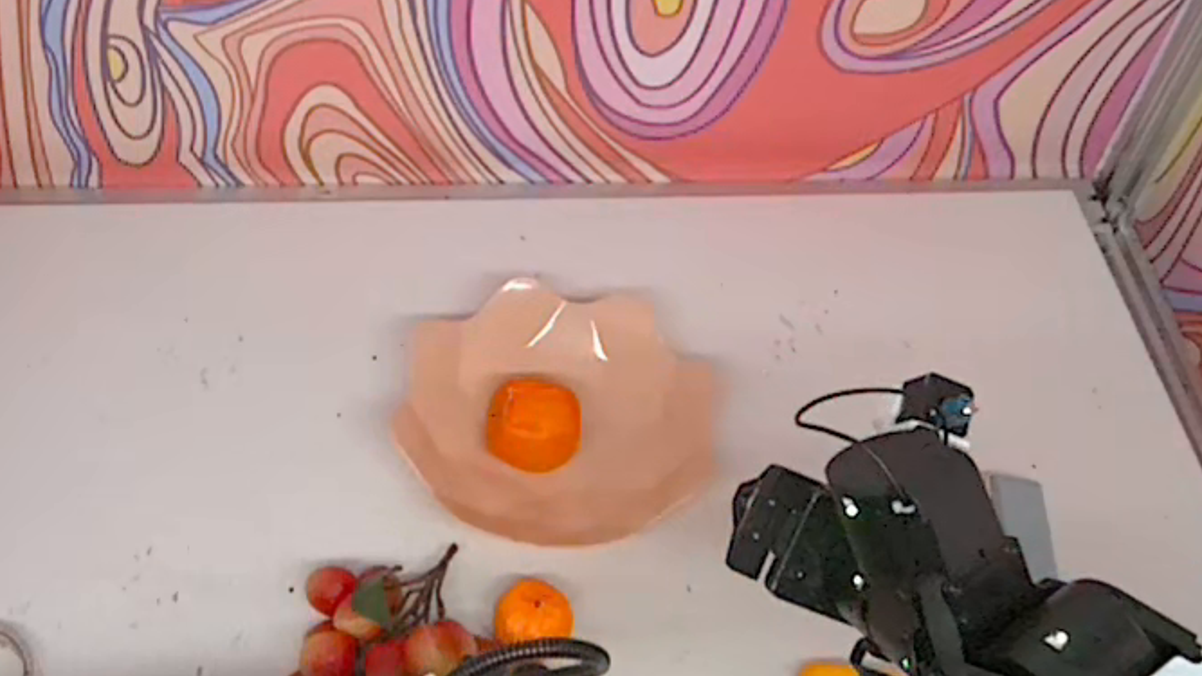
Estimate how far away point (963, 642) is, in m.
0.60
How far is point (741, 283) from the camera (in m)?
1.18
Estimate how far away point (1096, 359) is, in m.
1.13
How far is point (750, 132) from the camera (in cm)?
124.0
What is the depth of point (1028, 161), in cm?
127.9
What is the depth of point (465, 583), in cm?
97.7
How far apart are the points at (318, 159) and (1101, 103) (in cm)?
73.3
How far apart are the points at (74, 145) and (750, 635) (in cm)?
74.6
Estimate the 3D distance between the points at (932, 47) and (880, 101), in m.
0.07
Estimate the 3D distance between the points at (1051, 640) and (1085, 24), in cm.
77.0
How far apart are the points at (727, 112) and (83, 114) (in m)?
0.59
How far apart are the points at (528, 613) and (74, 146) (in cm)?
63.1
